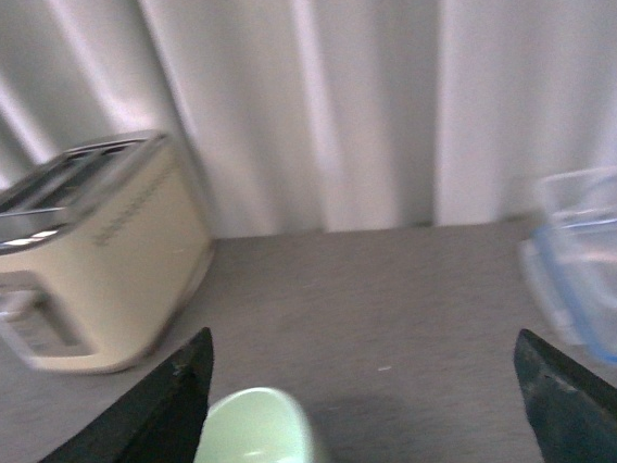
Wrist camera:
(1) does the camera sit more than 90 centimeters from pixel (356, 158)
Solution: no
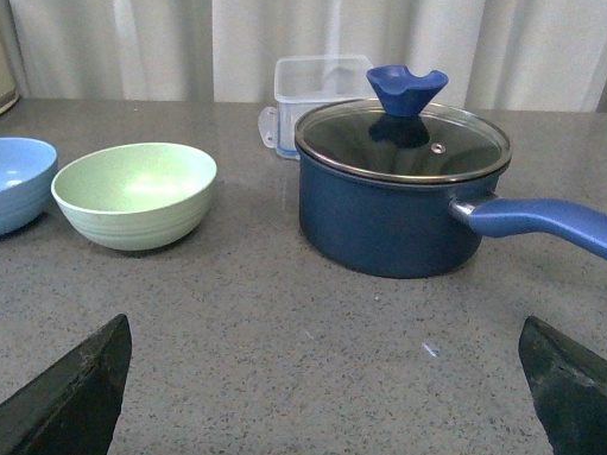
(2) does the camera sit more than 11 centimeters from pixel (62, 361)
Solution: no
